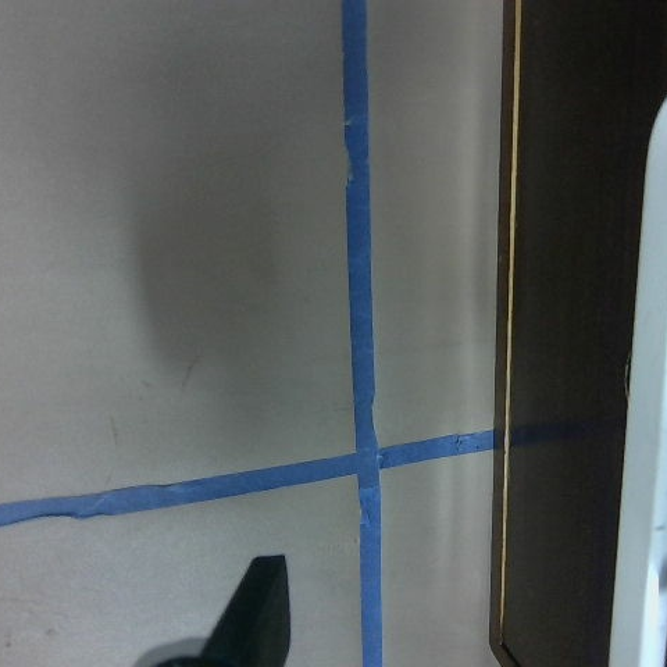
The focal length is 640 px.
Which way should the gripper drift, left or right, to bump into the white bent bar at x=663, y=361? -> right
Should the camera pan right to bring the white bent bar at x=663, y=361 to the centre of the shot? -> yes
